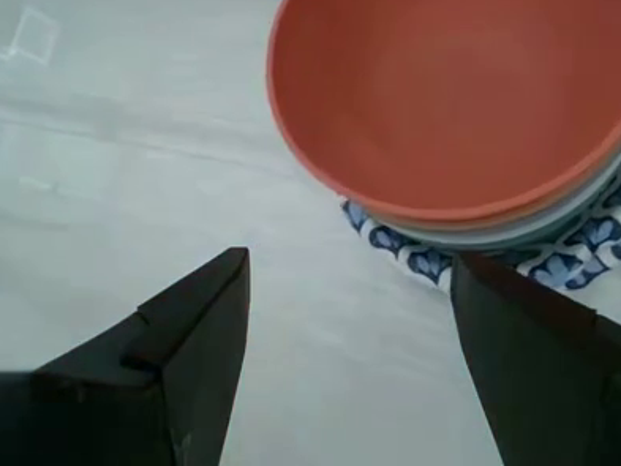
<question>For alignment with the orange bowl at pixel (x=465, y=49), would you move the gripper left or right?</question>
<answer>From what I can see, right.</answer>
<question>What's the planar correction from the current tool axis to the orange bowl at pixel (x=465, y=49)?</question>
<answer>Go 6.8 cm right and 3.0 cm up.</answer>
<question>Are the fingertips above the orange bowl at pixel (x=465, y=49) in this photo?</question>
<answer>No.</answer>
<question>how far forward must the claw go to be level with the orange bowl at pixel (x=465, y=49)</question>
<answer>16.7 cm ahead.</answer>
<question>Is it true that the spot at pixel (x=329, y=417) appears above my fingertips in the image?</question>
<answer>No.</answer>
